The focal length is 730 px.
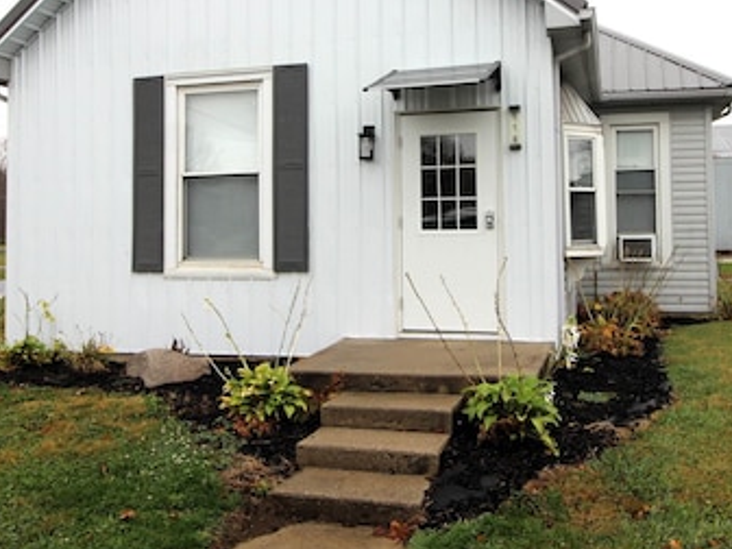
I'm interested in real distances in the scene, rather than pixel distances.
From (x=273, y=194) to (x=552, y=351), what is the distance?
2727mm

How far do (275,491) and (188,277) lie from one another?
3308mm

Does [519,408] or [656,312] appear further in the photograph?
[656,312]

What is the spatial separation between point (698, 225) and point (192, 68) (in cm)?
687

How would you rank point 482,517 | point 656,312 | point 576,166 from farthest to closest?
point 656,312
point 576,166
point 482,517

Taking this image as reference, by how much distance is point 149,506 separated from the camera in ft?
12.6

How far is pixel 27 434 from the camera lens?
5.03 meters

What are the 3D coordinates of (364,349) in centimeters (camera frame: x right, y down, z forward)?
(-1, 58, 591)

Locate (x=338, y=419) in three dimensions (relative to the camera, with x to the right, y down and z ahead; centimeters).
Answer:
(-17, 89, 472)

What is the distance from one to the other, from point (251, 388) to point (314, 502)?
1.37 metres

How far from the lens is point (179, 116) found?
6.81 meters

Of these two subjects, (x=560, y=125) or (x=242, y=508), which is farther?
(x=560, y=125)

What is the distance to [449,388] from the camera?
4936mm

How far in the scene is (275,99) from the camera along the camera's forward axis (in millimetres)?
6458

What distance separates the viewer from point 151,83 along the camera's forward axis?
6.79 meters

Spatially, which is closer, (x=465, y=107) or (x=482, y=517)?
(x=482, y=517)

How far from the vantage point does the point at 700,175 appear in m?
9.60

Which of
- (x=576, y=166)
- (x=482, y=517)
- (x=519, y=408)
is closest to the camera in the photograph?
(x=482, y=517)

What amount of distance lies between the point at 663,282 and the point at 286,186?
6.00 m

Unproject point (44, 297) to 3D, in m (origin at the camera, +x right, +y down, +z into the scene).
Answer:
(-3.19, 0.21, 7.38)

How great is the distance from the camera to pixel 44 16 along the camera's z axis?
7.07 meters

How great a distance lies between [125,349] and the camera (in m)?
7.11

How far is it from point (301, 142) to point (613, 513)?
13.1 feet
